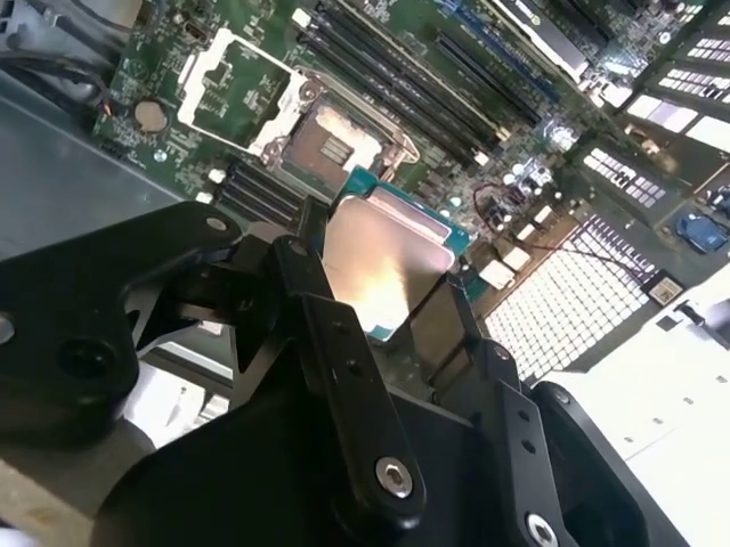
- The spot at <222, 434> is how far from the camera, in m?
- 0.066 m.
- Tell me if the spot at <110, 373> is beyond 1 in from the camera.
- Yes.
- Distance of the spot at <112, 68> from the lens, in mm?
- 299 mm.
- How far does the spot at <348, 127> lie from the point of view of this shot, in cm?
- 30.6 cm.
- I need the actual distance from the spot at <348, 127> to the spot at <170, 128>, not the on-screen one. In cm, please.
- 12.2 cm.
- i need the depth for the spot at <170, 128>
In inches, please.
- 12.0 in.
